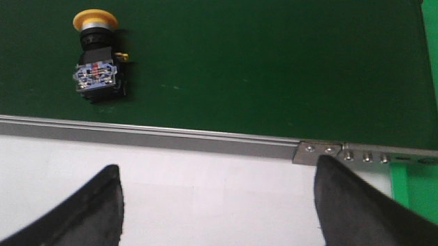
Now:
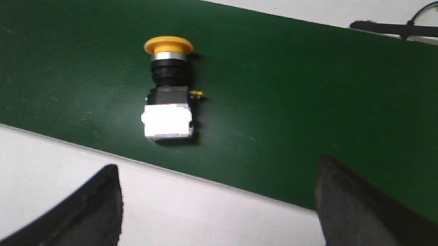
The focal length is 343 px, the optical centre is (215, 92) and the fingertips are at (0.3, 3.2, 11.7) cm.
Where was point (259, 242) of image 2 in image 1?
[241, 194]
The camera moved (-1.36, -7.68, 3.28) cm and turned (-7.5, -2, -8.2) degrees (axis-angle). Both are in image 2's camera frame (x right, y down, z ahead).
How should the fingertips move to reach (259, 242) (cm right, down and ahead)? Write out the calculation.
Same point in image 1: (241, 194)
Lens distortion: small
Corrected for the turn = (241, 194) rotated by (7.5, 2, 8.2) degrees = (241, 150)
Disparity in y = 150 − 242 = -92 px
Pixels from centre = 150 − 92 = 58 px
Depth = (focal length × move down − pixels from centre × move ahead) ÷ disparity = (343 × (-7.68) − 58 × 3.28) ÷ (-92) = (-2634.24 − 190.24) ÷ (-92) = -2824.48 ÷ (-92) = 30.7 cm
Right of the camera = (x − centre x) × depth ÷ focal length = (259 − 215) × 30.7 ÷ 343 = 3.9 cm
Down from the camera = (y − centre y) × depth ÷ focal length = (242 − 92) × 30.7 ÷ 343 = 13.4 cm
From the fingertips = (right, down, depth) − fingertips = (3.9, 13.4, 30.7) − (0.3, 3.2, 11.7) = (3.6, 10.2, 19.0) cm
Would the fingertips close on that exact spot? no
